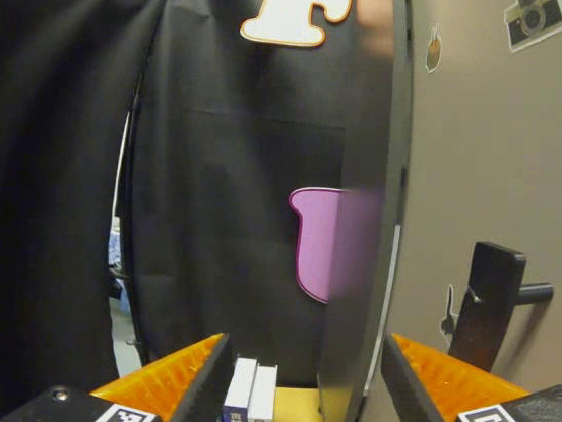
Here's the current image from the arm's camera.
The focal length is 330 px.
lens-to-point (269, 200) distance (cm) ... 64
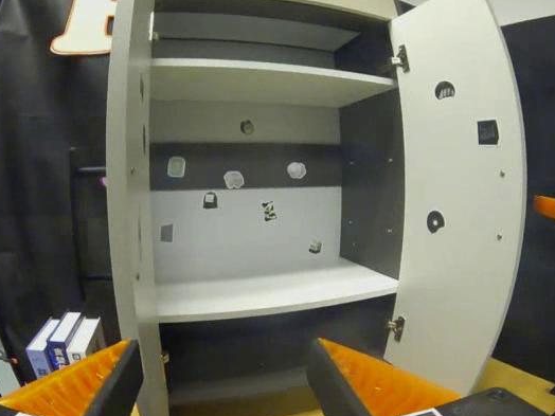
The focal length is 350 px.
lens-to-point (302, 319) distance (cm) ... 81
